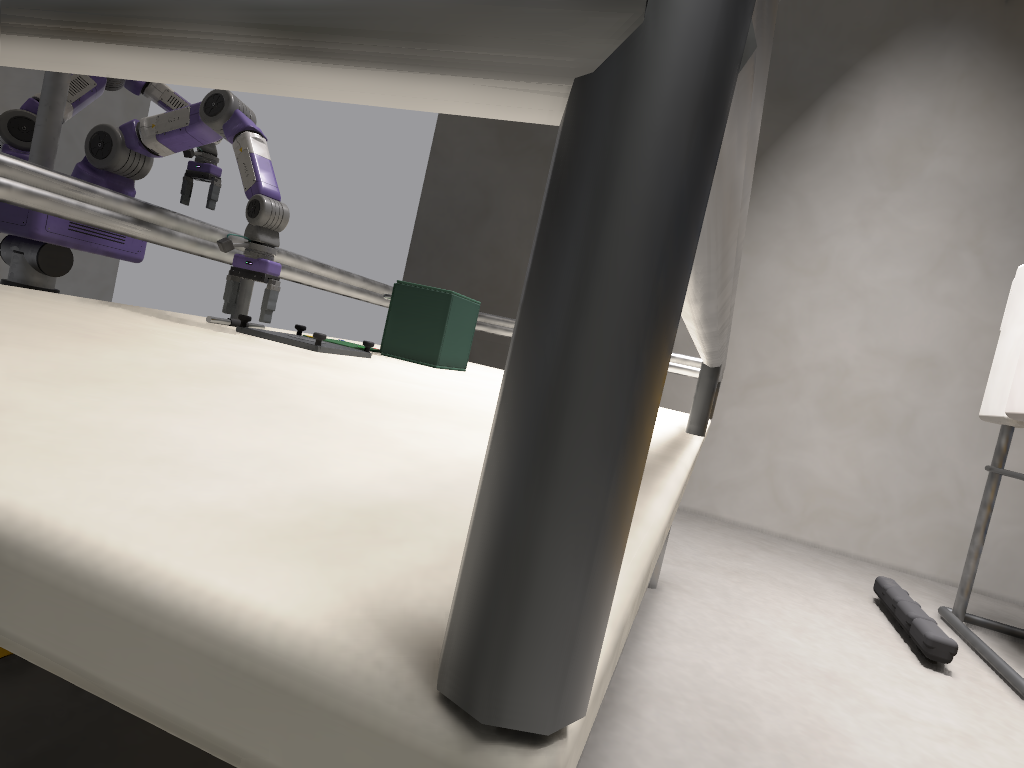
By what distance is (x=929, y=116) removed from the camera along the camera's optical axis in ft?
13.877

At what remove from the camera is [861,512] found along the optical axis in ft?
14.106

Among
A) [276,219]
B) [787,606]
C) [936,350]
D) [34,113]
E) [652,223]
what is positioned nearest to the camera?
[652,223]

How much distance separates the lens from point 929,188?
4220 mm

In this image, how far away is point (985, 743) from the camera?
6.419 ft

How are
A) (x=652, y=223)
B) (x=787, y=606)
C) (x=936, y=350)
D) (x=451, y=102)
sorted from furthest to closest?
1. (x=936, y=350)
2. (x=787, y=606)
3. (x=451, y=102)
4. (x=652, y=223)

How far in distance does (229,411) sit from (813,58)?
5.117 meters

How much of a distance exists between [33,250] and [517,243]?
379.5 centimetres

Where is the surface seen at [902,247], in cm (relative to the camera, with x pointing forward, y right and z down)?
(426.1, 258.3, -90.3)

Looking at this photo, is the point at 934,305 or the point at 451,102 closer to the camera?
the point at 451,102

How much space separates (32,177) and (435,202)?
166.59 inches

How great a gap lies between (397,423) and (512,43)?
1.590 ft

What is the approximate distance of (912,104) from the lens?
426.2cm

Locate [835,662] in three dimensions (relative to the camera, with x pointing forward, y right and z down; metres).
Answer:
(2.345, 1.178, 1.014)

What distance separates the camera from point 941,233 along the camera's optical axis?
419.3cm

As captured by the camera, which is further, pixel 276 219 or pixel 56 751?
pixel 276 219

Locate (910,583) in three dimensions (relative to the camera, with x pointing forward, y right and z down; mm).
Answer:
(3940, 2438, 1220)

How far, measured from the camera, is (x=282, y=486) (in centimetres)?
32.3

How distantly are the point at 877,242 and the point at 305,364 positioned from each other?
4.396 m

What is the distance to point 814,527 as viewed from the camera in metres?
4.385

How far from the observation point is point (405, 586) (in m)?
0.232

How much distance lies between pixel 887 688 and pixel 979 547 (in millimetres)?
1472

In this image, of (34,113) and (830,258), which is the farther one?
(830,258)
